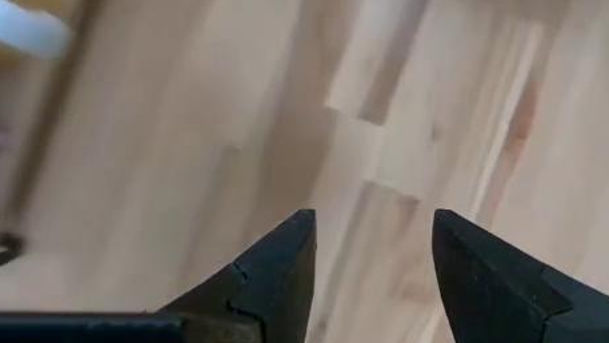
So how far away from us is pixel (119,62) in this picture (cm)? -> 30.4
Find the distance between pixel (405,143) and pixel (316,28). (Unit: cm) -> 10.3
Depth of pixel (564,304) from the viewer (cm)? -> 6.0
